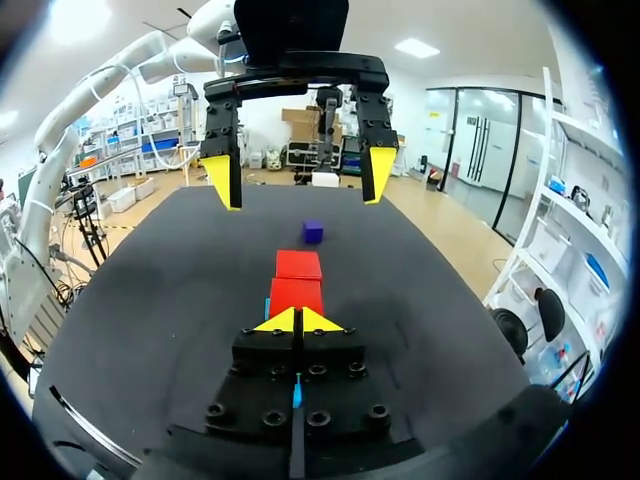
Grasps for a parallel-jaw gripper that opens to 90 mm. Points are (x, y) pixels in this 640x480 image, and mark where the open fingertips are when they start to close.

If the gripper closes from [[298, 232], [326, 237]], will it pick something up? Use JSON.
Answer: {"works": true}

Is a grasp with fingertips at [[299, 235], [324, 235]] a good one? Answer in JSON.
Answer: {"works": true}

